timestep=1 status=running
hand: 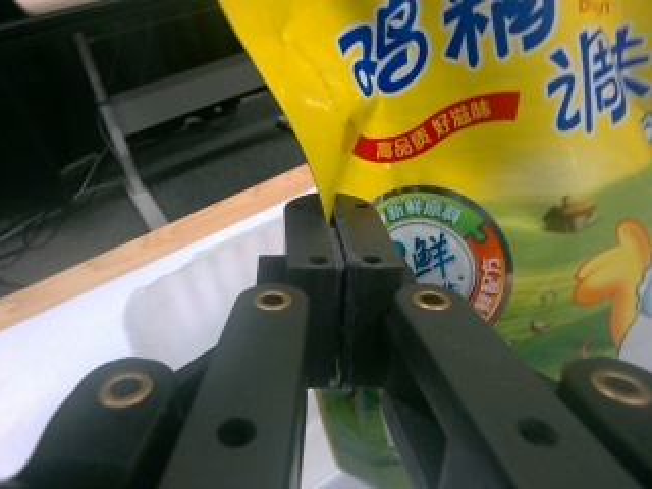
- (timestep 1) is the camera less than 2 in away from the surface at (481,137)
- no
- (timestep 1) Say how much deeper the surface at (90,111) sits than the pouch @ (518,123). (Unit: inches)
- It's 55 in farther away.
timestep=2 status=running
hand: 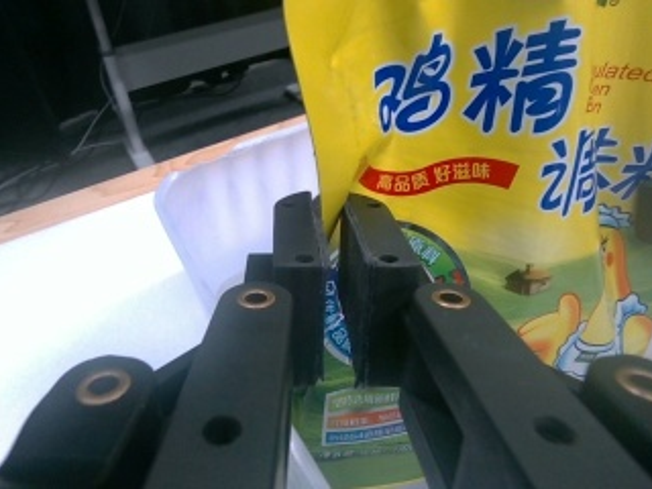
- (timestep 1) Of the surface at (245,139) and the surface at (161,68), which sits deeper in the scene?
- Probably the surface at (245,139).
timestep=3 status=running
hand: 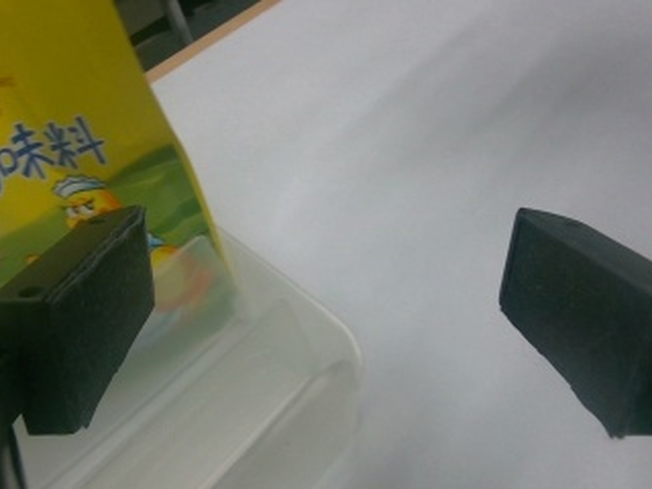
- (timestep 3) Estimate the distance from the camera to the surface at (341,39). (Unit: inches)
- Maybe 16 in.
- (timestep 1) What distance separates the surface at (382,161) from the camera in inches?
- The depth is 4 in.
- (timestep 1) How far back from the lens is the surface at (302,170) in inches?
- About 19 in from the camera.
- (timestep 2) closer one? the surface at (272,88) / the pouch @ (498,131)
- Should be the pouch @ (498,131).
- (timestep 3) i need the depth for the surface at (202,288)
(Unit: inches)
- I'd estimate 8 in.
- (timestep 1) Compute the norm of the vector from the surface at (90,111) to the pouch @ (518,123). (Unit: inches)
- Just about 68 in.
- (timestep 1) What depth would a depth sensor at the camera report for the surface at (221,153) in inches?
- Approximately 74 in.
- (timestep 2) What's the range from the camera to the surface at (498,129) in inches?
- That's 4 in.
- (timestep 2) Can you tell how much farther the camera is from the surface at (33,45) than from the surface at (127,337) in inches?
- The surface at (33,45) is 43 in farther back.
